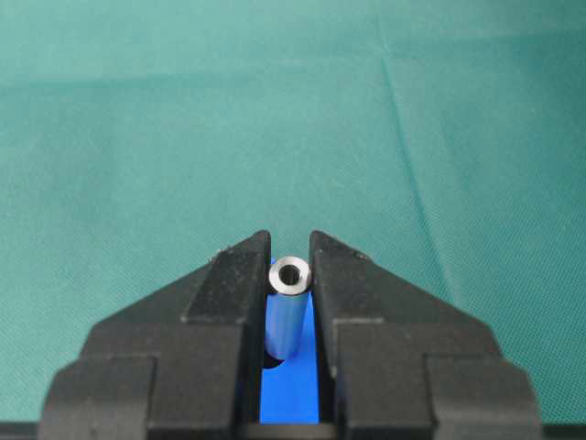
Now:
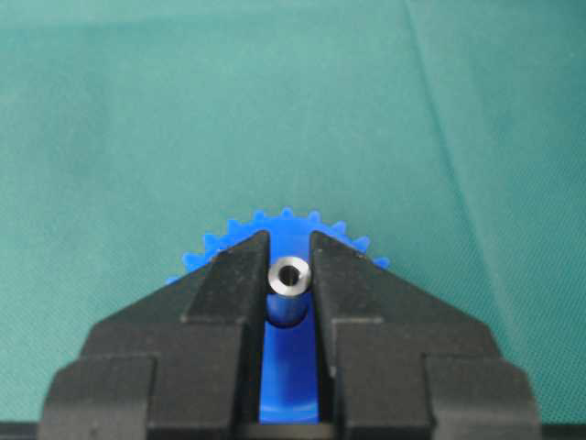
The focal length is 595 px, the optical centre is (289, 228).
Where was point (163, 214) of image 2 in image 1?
[163, 256]
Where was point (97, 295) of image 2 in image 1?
hidden
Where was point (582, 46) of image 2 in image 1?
[543, 102]
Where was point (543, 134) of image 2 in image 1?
[505, 184]
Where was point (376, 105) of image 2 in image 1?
[356, 157]
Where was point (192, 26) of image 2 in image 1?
[191, 83]
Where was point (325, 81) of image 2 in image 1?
[310, 134]
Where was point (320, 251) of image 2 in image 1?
on the gripper
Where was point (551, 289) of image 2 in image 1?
[510, 325]
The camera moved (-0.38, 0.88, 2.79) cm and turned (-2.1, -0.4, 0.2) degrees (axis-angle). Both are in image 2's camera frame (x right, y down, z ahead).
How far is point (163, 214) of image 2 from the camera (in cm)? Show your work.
Same point in image 1: (163, 256)
Lens distortion: small
Corrected for the turn = (163, 256) rotated by (2.1, 0.4, -0.2) degrees = (168, 235)
Disparity in y = 235 - 214 = 21 px
Pixels from centre = 235 - 228 = 7 px
Depth = (focal length · move down - pixels from centre · move ahead) / disparity = (595 · 0.88 - 7 · 2.79) / 21 = (523.6 - 19.53) / 21 = 504.07 / 21 = 24.0 cm
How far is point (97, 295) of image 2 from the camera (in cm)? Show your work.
Same point in image 1: hidden, so can't triangulate
Depth by eye ≈ 22.4 cm
